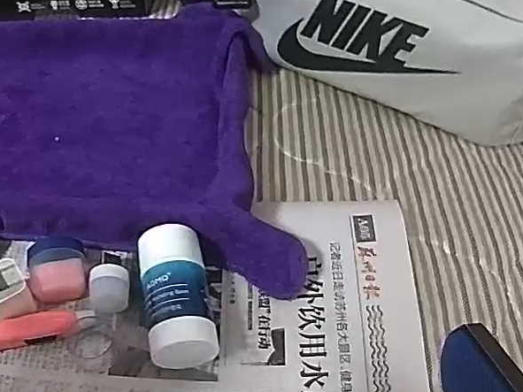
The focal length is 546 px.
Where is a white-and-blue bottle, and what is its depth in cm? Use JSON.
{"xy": [173, 295], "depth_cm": 27.4}
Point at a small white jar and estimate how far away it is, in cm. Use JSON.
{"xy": [107, 286], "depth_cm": 29.7}
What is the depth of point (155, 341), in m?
0.26
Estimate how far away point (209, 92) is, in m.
0.43
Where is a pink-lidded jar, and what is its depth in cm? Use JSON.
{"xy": [56, 271], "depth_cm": 30.3}
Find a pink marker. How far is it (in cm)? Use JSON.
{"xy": [34, 329], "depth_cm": 28.3}
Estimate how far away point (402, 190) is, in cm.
36.1
